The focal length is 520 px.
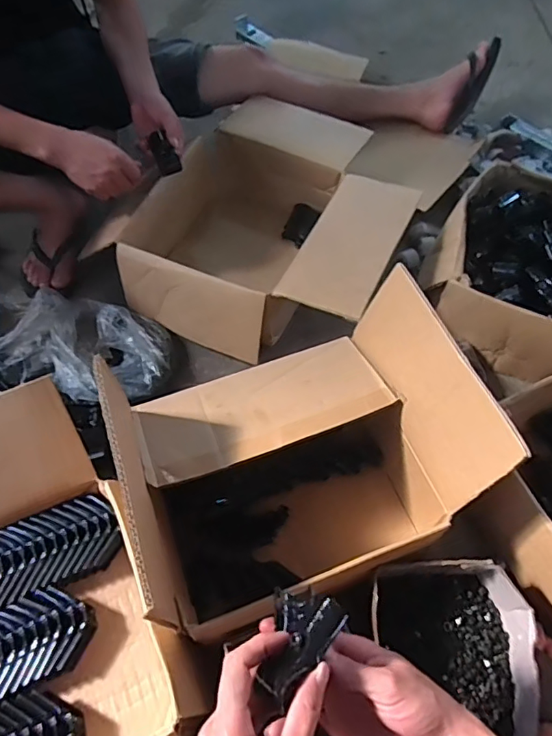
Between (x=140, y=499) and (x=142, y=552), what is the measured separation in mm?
83

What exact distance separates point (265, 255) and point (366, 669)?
72.1cm

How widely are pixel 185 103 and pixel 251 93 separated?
13.1cm

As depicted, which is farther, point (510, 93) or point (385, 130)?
point (510, 93)

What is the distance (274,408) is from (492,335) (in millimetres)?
376

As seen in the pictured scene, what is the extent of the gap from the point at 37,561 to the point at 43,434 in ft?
0.487

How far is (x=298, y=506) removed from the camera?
27.98 inches

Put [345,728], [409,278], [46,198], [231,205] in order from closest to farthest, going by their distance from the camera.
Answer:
[345,728]
[409,278]
[46,198]
[231,205]

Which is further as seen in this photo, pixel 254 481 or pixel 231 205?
pixel 231 205

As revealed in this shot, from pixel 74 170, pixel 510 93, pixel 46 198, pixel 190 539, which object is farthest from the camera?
pixel 510 93

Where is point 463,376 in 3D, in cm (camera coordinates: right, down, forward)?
(19.3, 0.9, 53.4)

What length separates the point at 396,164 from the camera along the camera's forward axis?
1.056 meters

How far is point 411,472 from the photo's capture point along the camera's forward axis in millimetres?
645

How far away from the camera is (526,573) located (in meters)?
0.633

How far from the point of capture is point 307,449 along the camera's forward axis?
734 millimetres

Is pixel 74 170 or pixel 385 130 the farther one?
pixel 385 130

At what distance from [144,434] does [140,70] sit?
0.646 metres

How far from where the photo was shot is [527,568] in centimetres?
62.8

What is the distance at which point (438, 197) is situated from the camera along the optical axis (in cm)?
101.8

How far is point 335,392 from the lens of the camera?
2.100 feet

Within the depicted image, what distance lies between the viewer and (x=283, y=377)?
0.667m

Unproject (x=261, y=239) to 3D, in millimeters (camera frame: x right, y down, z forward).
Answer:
(-27, -248, 1002)

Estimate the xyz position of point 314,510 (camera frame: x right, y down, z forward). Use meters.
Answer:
(0.052, 0.195, 0.713)
